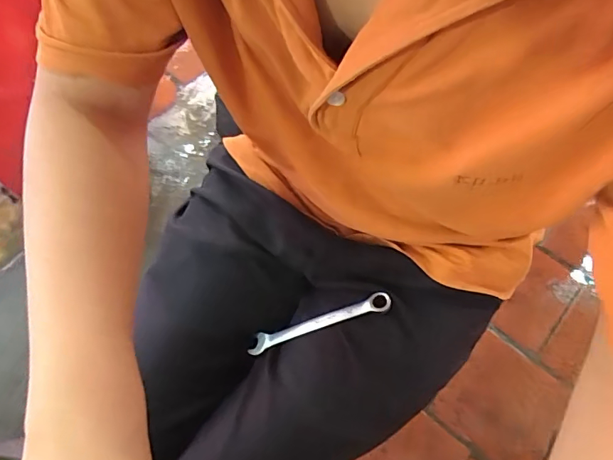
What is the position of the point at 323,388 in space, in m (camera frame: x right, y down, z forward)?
(0.016, 0.143, 0.422)

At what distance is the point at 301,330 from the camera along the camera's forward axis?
45.5cm

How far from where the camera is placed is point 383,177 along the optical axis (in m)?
0.36

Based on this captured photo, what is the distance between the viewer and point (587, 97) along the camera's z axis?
0.656 ft

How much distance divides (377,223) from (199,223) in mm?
186

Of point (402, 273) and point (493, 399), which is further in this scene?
point (493, 399)

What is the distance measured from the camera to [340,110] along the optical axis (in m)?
0.30

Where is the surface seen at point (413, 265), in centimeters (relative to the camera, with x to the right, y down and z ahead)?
(9.8, 3.3, 42.8)

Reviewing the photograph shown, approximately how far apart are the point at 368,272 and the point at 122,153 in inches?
9.36

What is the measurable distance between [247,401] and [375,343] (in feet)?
0.43

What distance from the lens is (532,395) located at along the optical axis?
1261 mm

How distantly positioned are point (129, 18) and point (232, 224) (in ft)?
0.73

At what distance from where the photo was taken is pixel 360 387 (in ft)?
1.36

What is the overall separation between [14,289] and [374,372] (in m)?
1.32

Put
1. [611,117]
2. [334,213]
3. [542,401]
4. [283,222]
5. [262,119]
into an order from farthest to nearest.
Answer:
[542,401] → [283,222] → [334,213] → [262,119] → [611,117]

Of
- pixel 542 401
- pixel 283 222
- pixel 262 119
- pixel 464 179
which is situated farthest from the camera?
pixel 542 401

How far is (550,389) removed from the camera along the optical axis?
1.26 metres

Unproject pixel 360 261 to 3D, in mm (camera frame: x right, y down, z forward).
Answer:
(51, 30, 438)

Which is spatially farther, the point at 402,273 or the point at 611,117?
the point at 402,273

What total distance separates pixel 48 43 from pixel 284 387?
328mm

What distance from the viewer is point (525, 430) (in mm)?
1221

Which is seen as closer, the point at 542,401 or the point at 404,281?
the point at 404,281

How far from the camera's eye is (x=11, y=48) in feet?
3.01
